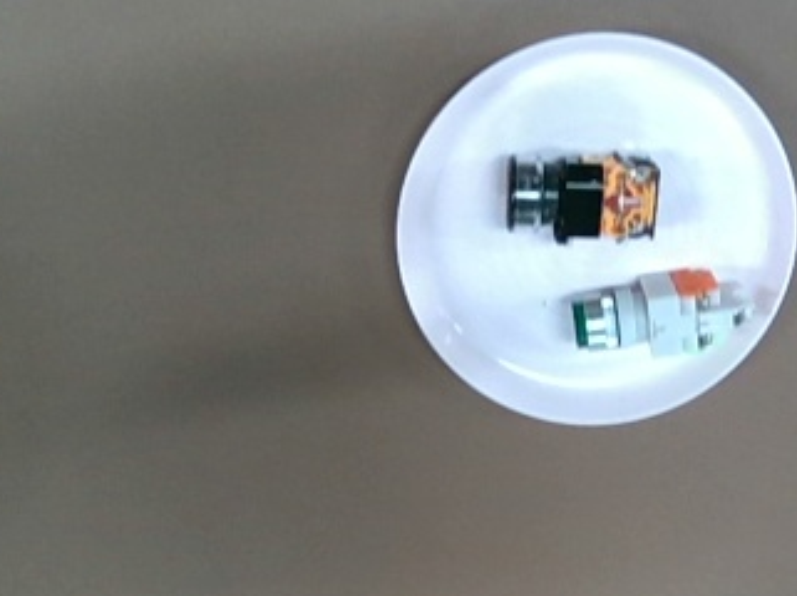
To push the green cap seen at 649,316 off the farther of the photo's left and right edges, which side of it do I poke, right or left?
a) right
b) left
a
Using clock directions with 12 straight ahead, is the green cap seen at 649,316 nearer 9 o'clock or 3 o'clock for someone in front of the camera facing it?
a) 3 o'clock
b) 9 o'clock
b
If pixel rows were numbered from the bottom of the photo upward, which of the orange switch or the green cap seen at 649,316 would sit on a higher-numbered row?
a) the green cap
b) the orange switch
b
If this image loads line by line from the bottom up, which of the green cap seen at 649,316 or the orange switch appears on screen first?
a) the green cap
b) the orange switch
a
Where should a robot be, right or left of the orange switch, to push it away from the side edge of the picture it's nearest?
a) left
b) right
b
